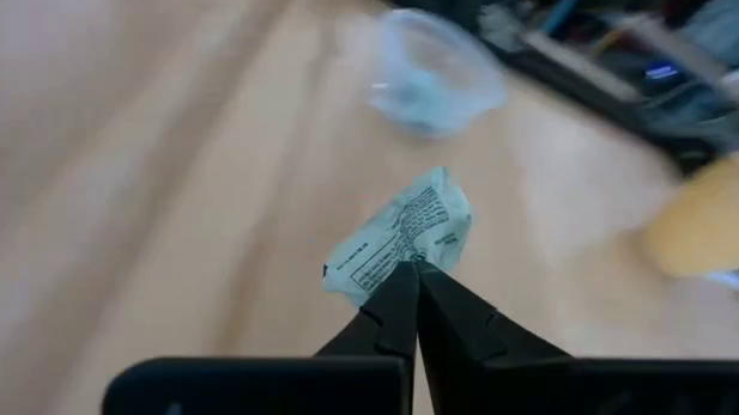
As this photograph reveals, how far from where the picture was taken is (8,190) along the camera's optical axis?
152 mm

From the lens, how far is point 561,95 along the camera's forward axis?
0.493 metres

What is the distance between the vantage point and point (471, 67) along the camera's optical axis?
0.317m

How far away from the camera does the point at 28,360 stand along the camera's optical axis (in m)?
0.125

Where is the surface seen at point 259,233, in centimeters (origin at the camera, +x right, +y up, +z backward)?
(-5.3, -1.3, -18.9)

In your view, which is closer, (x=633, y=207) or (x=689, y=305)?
(x=689, y=305)

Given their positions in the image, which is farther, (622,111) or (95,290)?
(622,111)

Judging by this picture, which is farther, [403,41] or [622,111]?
[622,111]

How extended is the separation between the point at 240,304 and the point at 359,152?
130mm

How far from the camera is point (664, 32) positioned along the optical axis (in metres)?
1.910

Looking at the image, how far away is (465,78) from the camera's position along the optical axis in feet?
1.030

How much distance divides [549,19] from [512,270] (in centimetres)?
227.6

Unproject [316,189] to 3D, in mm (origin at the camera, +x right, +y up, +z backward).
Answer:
(-30, 10, -221)

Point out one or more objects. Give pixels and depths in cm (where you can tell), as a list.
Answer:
- wooden tabletop [147,174]: 18.1 cm
- blurred yellow-orange mug [708,221]: 30.8 cm
- crumpled green-and-white packet [404,244]: 11.5 cm
- clear cup [432,71]

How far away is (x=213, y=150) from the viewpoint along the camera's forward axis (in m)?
0.206

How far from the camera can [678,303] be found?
0.324m

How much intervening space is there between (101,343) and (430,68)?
27.9 cm

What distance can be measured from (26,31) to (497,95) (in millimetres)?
280
